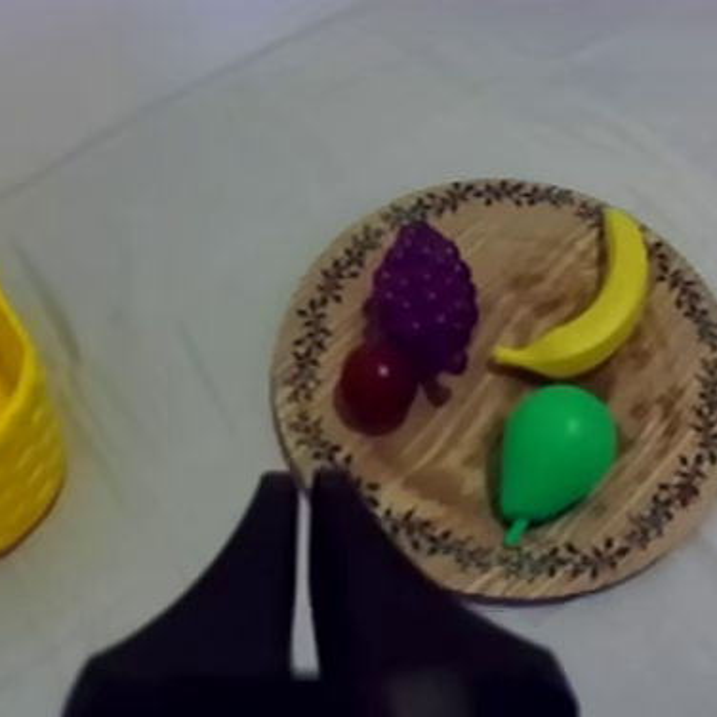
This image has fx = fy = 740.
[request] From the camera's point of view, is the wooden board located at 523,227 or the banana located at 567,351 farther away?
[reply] It would be the wooden board.
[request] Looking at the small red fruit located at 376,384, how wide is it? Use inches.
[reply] About 1.9 in.
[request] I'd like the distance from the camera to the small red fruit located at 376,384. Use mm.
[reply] 454 mm from the camera.
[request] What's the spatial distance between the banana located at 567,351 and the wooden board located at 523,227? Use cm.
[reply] Roughly 13.4 cm.
